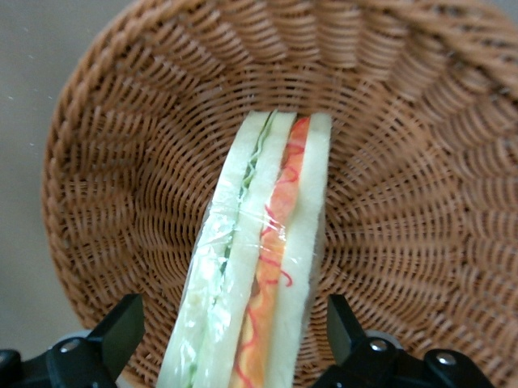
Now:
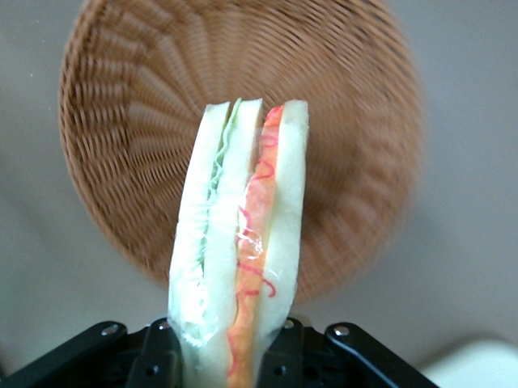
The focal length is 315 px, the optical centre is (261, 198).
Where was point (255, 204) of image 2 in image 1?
moved
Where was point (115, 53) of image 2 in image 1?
[132, 104]
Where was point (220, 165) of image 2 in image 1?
moved
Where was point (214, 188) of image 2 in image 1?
moved
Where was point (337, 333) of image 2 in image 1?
on the gripper
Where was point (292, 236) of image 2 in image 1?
moved
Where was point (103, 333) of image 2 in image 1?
on the gripper
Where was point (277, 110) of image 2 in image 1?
moved
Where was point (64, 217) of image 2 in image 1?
[40, 277]
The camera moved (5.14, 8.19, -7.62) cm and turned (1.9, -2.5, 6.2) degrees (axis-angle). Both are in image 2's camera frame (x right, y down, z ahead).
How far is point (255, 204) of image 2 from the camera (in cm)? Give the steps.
Same point in image 1: it moved, so can't triangulate
Depth by eye ≈ 10.9 cm
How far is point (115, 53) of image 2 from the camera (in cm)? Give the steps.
Same point in image 1: (132, 104)
Lens distortion: small
Corrected for the turn = (132, 104) rotated by (-1.9, 2.5, -6.2) degrees = (140, 130)
Disparity in y = 130 − 53 = 77 px
Pixels from centre = 130 − 198 = -68 px
Depth = (focal length × move down − pixels from centre × move ahead) / disparity = (315 × 8.19 − (-68) × (-7.62)) / 77 = (2579.85 − 518.16) / 77 = 2061.69 / 77 = 26.8 cm
